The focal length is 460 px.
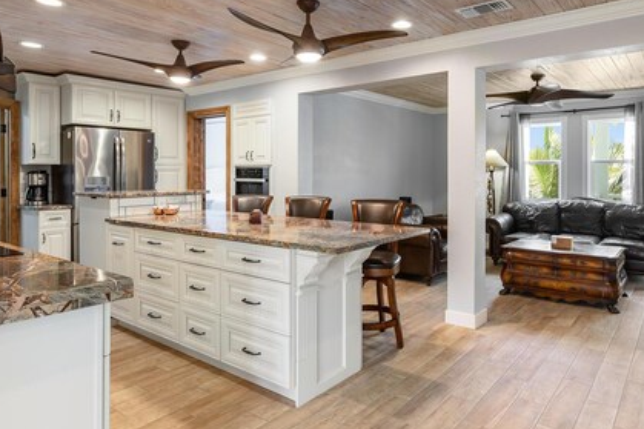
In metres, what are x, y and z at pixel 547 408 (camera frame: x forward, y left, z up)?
(2.52, -1.26, -1.07)

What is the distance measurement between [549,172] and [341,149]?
3385 mm

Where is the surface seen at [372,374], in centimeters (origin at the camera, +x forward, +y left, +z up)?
(300, -34, -101)

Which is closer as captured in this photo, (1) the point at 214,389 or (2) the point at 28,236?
(1) the point at 214,389

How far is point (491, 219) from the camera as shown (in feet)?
19.5

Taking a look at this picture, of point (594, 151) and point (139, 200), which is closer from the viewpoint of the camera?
point (139, 200)

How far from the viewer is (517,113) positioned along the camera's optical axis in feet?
22.9

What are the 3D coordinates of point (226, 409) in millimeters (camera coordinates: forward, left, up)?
(2646, 498, -1044)

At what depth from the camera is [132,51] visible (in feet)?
15.2

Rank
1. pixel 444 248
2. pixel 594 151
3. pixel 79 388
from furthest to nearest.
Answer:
1. pixel 594 151
2. pixel 444 248
3. pixel 79 388

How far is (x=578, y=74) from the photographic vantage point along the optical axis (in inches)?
197

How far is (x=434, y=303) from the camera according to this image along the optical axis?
4486 millimetres

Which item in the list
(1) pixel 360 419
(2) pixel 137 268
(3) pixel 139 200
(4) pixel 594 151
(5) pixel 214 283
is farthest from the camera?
(4) pixel 594 151

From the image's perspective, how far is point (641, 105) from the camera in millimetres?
5811

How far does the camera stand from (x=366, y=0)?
9.95ft

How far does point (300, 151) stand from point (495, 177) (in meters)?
3.83

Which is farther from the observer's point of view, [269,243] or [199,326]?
[199,326]

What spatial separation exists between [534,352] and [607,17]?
2.46 metres

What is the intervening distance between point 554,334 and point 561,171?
4048 mm

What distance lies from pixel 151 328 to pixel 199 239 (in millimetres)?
963

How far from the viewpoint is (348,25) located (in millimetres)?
3570

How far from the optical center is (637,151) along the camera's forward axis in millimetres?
5873

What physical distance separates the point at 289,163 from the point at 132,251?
6.53 ft
